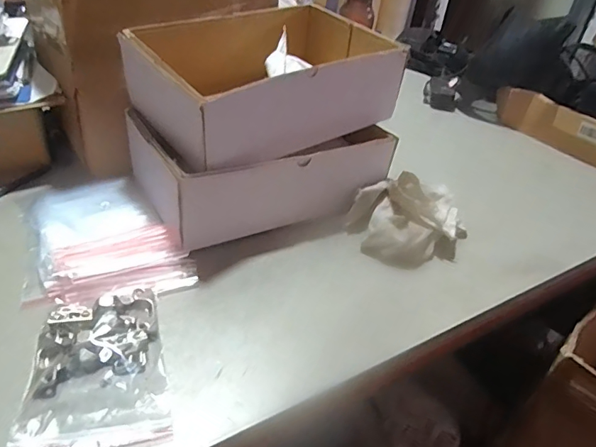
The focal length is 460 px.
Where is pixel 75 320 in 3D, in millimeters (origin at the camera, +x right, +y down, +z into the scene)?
(-208, 91, 428)

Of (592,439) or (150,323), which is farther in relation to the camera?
(592,439)

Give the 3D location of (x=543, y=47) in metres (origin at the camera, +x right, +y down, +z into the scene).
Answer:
(0.469, -0.338, 0.908)

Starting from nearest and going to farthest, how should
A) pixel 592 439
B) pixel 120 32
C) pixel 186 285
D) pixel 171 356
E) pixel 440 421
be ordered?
1. pixel 171 356
2. pixel 186 285
3. pixel 120 32
4. pixel 592 439
5. pixel 440 421

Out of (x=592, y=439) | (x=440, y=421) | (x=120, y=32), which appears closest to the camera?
(x=120, y=32)

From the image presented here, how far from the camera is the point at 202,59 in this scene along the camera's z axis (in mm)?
600

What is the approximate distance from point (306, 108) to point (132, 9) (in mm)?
247

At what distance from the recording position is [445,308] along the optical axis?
52.4 cm

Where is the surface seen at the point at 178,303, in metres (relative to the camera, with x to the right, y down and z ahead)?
(-0.124, 0.083, 0.476)

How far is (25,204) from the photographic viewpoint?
56.8 cm

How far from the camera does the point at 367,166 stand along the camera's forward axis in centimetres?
60.6

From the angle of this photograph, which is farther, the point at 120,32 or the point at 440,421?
the point at 440,421

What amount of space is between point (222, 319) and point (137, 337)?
0.086 metres

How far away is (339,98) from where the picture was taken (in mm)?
567

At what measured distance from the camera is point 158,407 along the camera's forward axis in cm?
38.1

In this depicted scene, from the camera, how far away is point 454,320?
1.680 feet

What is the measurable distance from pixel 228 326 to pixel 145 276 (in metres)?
0.104

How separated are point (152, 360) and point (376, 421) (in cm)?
59.6

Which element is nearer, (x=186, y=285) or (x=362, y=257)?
(x=186, y=285)

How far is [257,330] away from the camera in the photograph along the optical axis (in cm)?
46.7

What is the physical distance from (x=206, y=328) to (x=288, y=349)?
0.275 feet

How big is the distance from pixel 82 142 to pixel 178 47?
17.9 centimetres

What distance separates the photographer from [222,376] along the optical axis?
417mm
